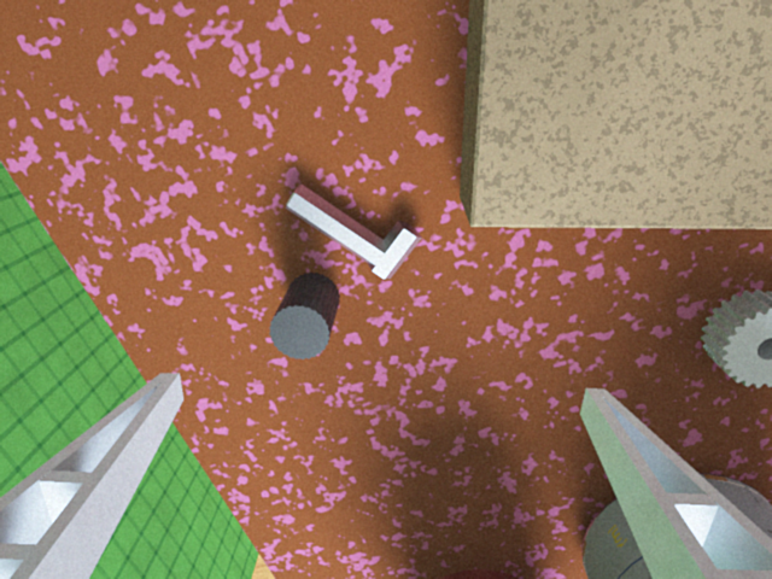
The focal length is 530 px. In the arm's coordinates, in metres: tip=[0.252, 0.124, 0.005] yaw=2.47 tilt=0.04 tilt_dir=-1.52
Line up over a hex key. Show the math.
Hex key: at (355, 233)
Spot straight below the gripper: (391, 268)
Offset right in the image ≈ -0.012 m
Offset up in the image ≈ 0.011 m
Image right, in the arm's axes = (cos(yaw), sin(yaw)) = (cos(2.47), sin(2.47)) = (-0.783, 0.622)
Image up, in the arm's axes = (-sin(yaw), cos(yaw)) = (-0.622, -0.783)
Move = offset right × image right + offset up × image up = -0.012 × (-0.783, 0.622) + 0.011 × (-0.622, -0.783) = (0.003, -0.016) m
New position = tip + move = (0.252, 0.124) + (0.003, -0.016) = (0.255, 0.108) m
Length of the move = √(0.003² + (-0.016)²) = 0.016 m
Lined up already (within 0.02 m)? 0.016 < 0.02, so yes
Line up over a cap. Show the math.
Cap: at (305, 316)
Spot straight below the gripper: (391, 268)
Offset right in the image ≈ -0.024 m
Offset up in the image ≈ -0.009 m
Image right, in the arm's axes = (cos(yaw), sin(yaw)) = (cos(2.47), sin(2.47)) = (-0.783, 0.622)
Image up, in the arm's axes = (-sin(yaw), cos(yaw)) = (-0.622, -0.783)
Move = offset right × image right + offset up × image up = -0.024 × (-0.783, 0.622) + (-0.009) × (-0.622, -0.783) = (0.024, -0.008) m
New position = tip + move = (0.252, 0.124) + (0.024, -0.008) = (0.276, 0.116) m
Length of the move = √(0.024² + (-0.008)²) = 0.025 m
Lined up already (within 0.02 m)? 0.025 ≥ 0.02, so no
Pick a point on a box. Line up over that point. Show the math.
Box: at (618, 113)
Spot straight below the gripper: (391, 268)
Offset right in the image ≈ 0.050 m
Offset up in the image ≈ 0.050 m
Image right, in the arm's axes = (cos(yaw), sin(yaw)) = (cos(2.47), sin(2.47)) = (-0.783, 0.622)
Image up, in the arm's axes = (-sin(yaw), cos(yaw)) = (-0.622, -0.783)
Move = offset right × image right + offset up × image up = 0.050 × (-0.783, 0.622) + 0.050 × (-0.622, -0.783) = (-0.070, -0.008) m
New position = tip + move = (0.252, 0.124) + (-0.070, -0.008) = (0.182, 0.116) m
Length of the move = √((-0.070)² + (-0.008)²) = 0.070 m
Lined up already (within 0.02 m)? 0.070 ≥ 0.02, so no
